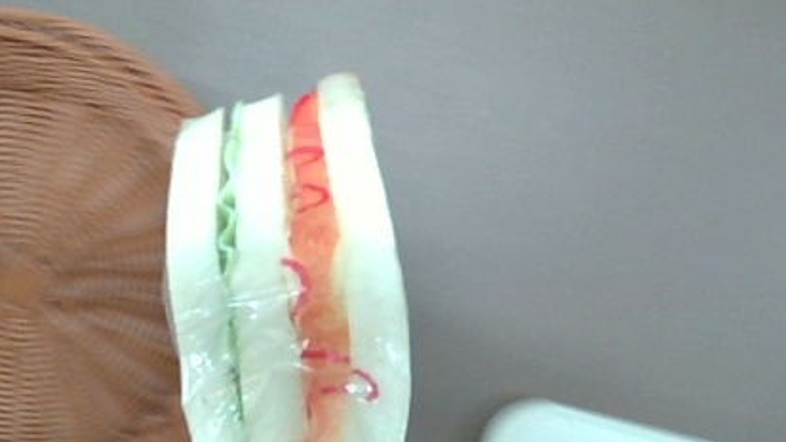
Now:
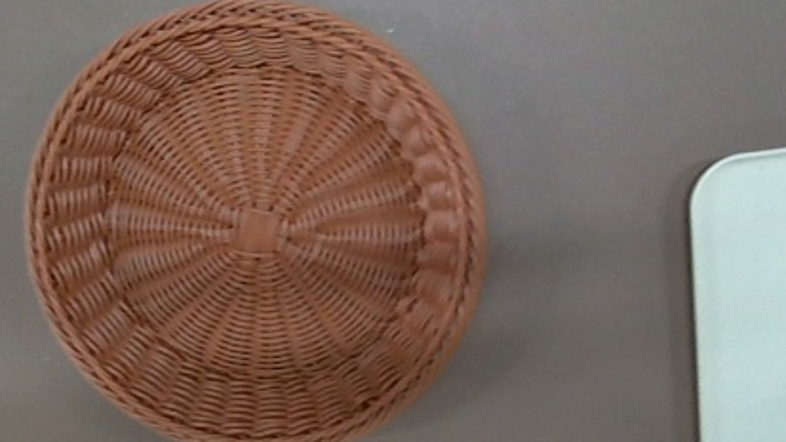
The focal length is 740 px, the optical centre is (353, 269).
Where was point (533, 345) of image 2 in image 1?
out of view
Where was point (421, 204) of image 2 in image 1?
hidden
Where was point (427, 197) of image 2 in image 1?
hidden
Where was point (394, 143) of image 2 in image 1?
hidden
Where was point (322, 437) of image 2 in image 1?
out of view
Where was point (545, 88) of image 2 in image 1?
hidden
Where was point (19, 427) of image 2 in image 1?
out of view
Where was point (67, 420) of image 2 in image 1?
out of view
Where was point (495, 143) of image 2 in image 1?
hidden
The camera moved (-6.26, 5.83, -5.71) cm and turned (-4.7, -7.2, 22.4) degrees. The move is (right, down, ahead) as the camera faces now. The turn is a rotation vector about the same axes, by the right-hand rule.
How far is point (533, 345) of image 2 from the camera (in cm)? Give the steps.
In image 1: out of view, so can't triangulate
Depth ≈ 53.1 cm
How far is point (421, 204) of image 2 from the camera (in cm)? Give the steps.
In image 1: hidden, so can't triangulate
Depth ≈ 49.7 cm
